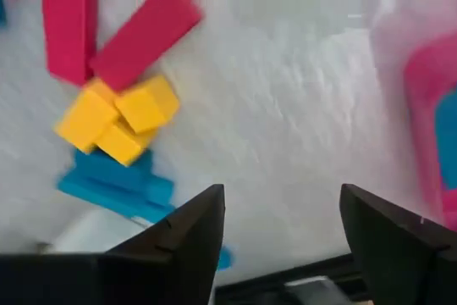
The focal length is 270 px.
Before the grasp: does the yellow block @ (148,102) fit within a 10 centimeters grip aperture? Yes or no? Yes
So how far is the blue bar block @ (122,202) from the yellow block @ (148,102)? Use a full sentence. Going straight from the blue bar block @ (122,202) to the yellow block @ (148,102) covers 12 centimeters.
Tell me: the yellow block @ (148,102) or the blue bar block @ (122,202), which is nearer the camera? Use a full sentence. In the depth comparison of the yellow block @ (148,102) and the blue bar block @ (122,202), the closer one is the yellow block.
